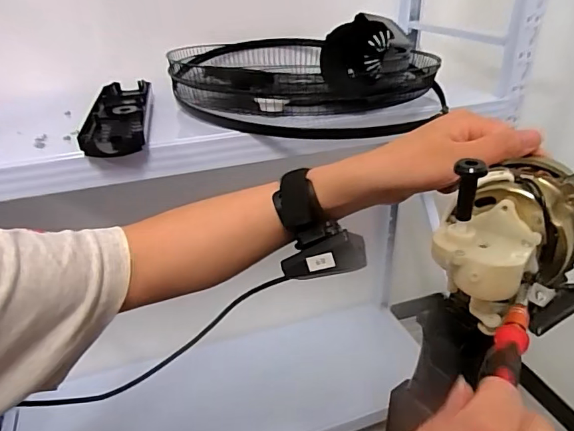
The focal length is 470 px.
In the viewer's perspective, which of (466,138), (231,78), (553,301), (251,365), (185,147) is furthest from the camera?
(251,365)

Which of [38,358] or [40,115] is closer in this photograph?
[38,358]

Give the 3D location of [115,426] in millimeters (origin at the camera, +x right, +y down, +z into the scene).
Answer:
(-438, 539, 1177)

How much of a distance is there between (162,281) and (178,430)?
0.910 metres

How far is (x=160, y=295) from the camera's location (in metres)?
0.427

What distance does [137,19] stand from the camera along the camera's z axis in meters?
1.043

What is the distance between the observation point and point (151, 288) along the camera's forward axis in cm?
41.3

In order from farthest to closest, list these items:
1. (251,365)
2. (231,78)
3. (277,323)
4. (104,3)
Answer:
1. (277,323)
2. (251,365)
3. (104,3)
4. (231,78)

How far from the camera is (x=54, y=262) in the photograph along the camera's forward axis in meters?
0.352

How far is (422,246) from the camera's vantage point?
4.715ft

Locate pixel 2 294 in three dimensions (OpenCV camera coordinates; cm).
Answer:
(-19.9, 5.5, 32.6)

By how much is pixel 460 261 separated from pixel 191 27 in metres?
0.961

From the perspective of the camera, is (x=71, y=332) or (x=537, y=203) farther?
(x=71, y=332)

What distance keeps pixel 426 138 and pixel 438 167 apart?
0.029 meters

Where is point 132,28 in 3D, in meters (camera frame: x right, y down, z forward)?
(-0.343, -0.414, 1.048)

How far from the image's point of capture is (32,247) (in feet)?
1.156

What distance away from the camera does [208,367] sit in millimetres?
1360

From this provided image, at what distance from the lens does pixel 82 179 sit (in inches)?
27.05

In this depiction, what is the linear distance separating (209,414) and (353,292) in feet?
1.968

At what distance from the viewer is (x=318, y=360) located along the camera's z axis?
136.4 cm

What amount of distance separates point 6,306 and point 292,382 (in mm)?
1074

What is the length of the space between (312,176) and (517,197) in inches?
6.03

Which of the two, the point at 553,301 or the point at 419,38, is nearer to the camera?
the point at 553,301
